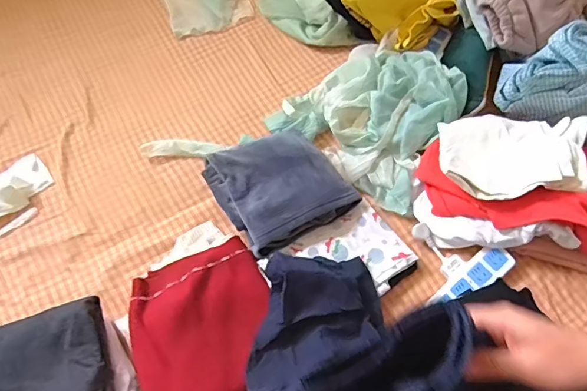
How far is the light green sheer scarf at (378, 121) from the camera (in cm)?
92.7
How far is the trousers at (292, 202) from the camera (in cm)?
82.4
